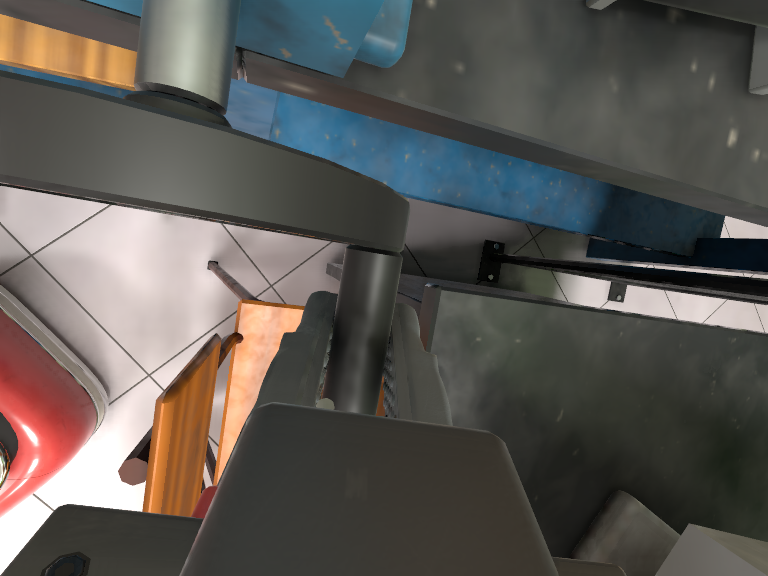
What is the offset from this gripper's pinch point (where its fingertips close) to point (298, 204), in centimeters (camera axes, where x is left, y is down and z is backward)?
(0.5, -2.6, 9.7)

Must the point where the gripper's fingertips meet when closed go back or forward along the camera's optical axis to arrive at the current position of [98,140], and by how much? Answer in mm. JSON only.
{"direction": "back", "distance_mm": 113}

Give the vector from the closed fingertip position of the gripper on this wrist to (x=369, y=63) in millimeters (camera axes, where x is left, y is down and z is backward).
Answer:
(-3, -111, -14)

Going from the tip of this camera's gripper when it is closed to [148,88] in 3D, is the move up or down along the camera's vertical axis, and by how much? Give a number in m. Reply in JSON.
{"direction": "up", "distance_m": 0.064}

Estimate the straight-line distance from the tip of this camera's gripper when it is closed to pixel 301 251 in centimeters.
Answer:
90.0

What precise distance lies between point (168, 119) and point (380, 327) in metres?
0.091

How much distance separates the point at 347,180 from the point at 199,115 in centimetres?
5.8

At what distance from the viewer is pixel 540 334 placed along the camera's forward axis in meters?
0.365

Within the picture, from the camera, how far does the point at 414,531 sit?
0.036 metres

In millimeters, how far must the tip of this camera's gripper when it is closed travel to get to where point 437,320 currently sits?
172

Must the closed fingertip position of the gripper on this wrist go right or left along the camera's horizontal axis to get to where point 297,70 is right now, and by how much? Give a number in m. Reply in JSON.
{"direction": "left", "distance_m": 0.028}

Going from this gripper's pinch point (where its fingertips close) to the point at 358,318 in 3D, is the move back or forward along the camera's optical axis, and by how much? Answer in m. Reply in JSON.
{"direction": "back", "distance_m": 0.035}

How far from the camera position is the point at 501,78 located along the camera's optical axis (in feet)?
0.678

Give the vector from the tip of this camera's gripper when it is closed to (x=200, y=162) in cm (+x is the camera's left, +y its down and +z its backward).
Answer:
(1.8, -3.0, 10.8)

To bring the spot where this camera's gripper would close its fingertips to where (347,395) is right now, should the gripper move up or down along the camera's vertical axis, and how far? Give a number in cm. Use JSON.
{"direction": "down", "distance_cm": 2.4}

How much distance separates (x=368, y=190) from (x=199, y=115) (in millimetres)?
58

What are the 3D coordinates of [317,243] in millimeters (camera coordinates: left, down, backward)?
(170, -114, -1049)

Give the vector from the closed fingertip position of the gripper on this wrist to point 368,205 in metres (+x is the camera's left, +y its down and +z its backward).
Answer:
(-0.006, -0.028, 0.083)

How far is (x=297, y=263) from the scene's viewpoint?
1040 mm

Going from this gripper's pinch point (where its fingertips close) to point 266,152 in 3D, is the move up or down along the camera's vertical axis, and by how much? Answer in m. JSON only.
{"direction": "up", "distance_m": 0.033}
